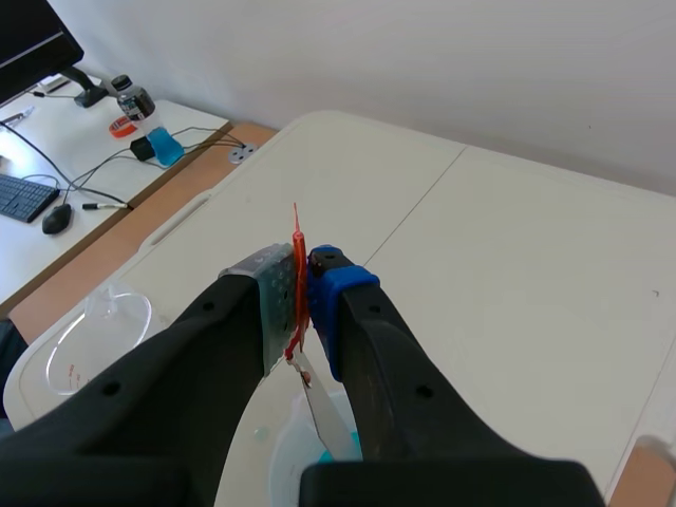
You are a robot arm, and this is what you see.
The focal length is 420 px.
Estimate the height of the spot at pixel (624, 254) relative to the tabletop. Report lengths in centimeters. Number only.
0.0
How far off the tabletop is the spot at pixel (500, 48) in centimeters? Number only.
4.6
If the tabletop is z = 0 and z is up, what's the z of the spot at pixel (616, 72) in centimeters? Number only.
3.5
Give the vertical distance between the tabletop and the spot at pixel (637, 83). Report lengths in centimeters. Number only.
2.5
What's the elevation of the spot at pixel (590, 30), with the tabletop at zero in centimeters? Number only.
7.9
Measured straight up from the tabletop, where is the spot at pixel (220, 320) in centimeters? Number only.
27.1
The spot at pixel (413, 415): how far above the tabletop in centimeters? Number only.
27.6
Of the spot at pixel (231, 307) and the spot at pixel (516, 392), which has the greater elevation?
spot at pixel (231, 307)
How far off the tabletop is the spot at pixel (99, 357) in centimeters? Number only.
5.4
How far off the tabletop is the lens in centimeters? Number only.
33.8
